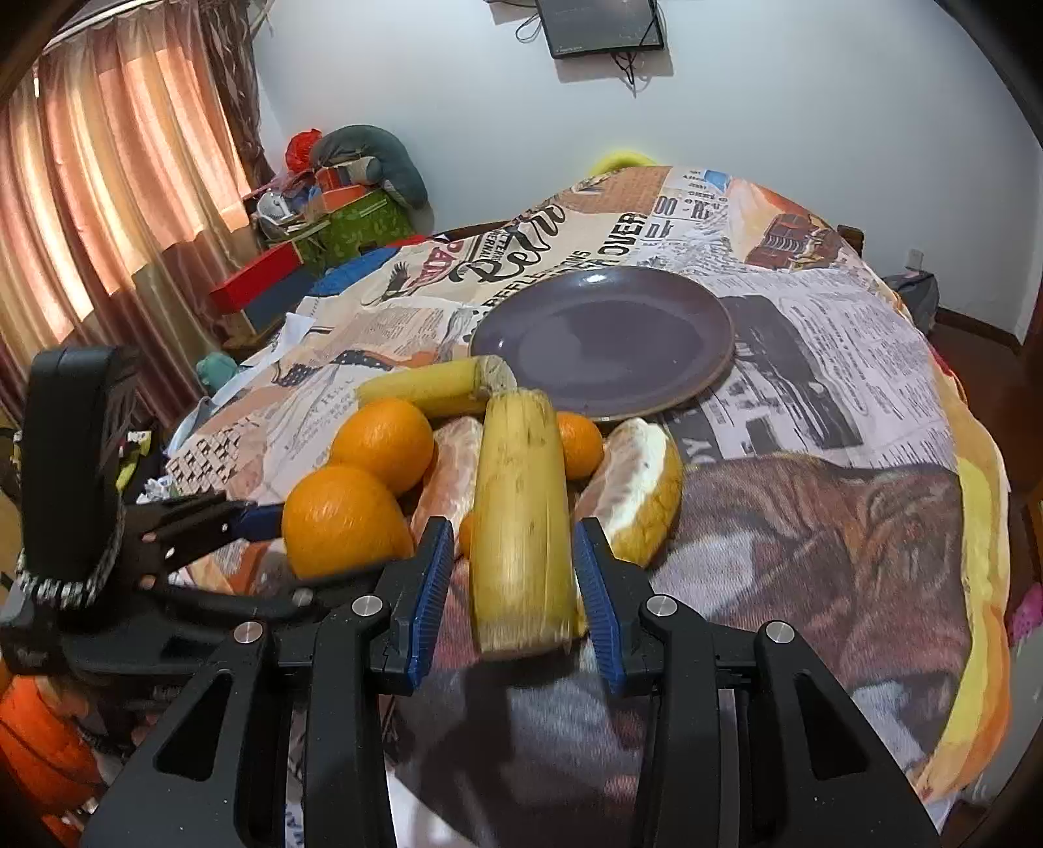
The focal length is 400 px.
### Let me know whether the yellow stalk exceeds 1.5 cm in width.
yes

### The yellow stalk is how far from the camera? Report lengths in centimetres. Round it. Leave out the unit.
13

### Find the distance between the yellow stalk at column 519, row 516 and the plate at column 603, row 340. Report lengths in centimetres. Round it. Leave out the unit.
20

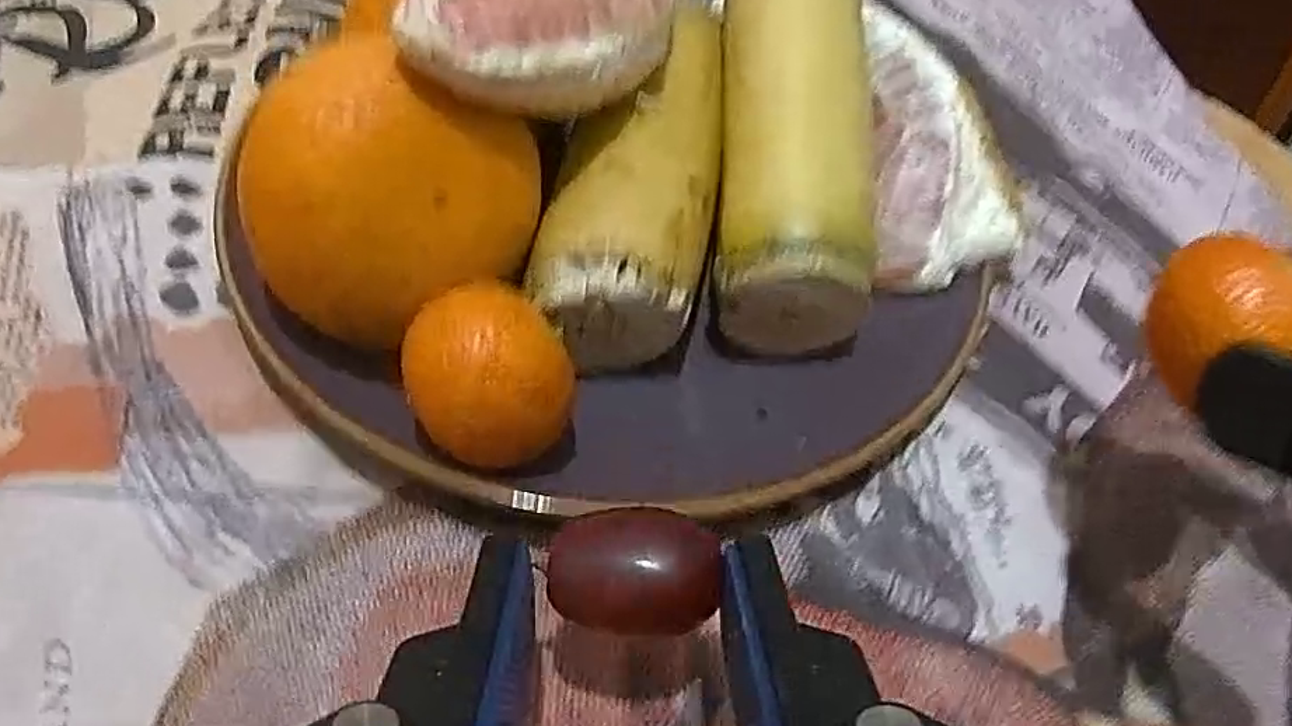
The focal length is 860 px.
### The small mandarin is how far from the camera? Report lengths in centimetres. Round it. Leave out the unit.
14

### Find the distance between the small mandarin at column 486, row 370 and the plate at column 671, row 444. Report lengths in centimetres. Round it. Leave out the unit.
5

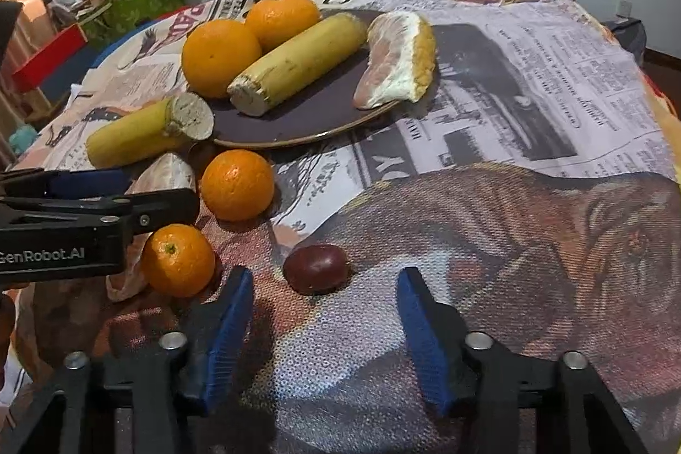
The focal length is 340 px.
### The date is how far from the camera? Report lengths in centimetres. Round it. Leave out the unit.
13

